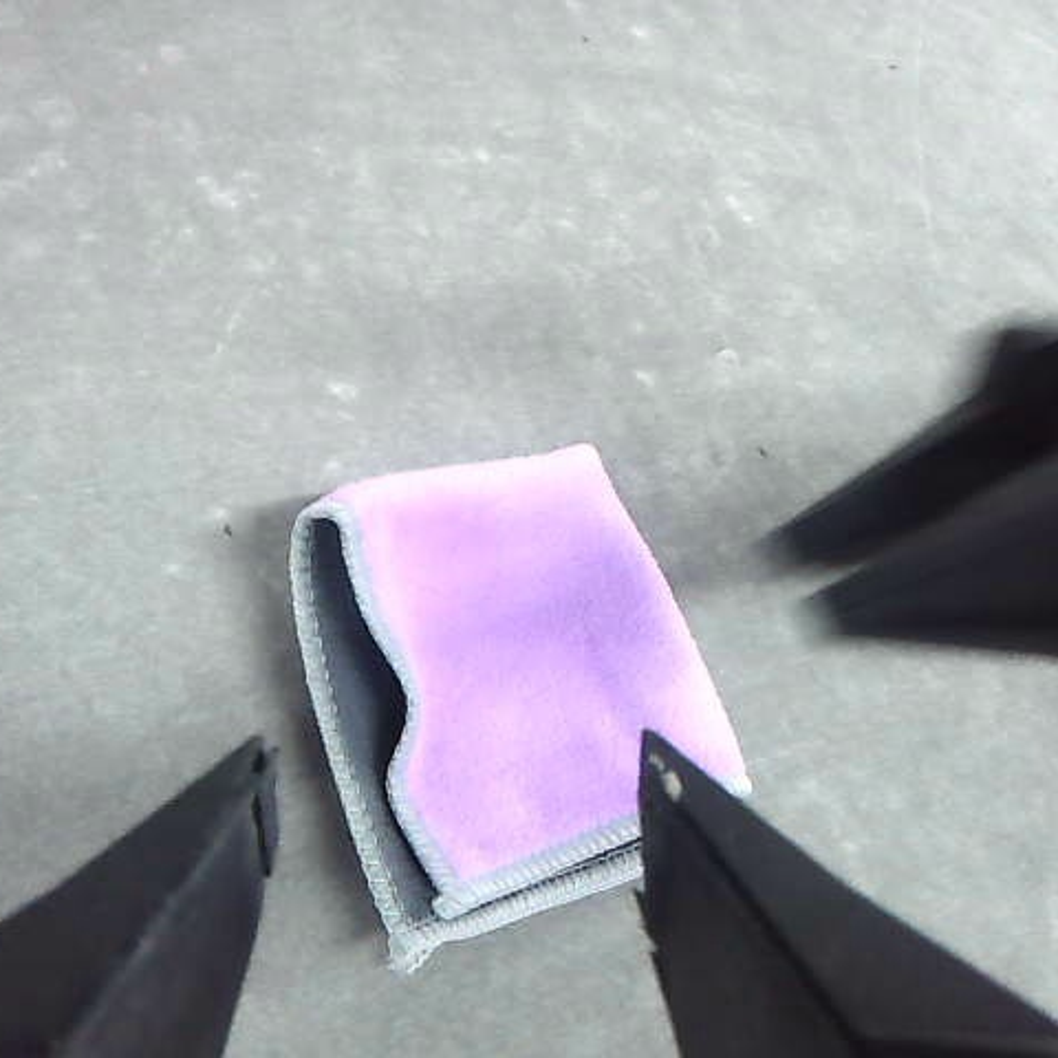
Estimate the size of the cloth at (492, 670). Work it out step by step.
True span ~ 12.7 cm
Opposite edges: (413, 473), (581, 892)
Span in the image = sqrt((581 - 413)**2 + (892 - 473)**2) = 451 px
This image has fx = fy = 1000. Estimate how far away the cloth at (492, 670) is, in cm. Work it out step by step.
Distance = focal length * true span / span in the image = 1000 * 12.7 / 451 = 28.2 cm
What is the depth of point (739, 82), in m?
0.542
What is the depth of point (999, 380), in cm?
23.6
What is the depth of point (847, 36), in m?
0.618
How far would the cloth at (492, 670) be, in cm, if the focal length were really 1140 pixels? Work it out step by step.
Distance = focal length * true span / span in the image = 1140 * 12.7 / 451 = 32.1 cm
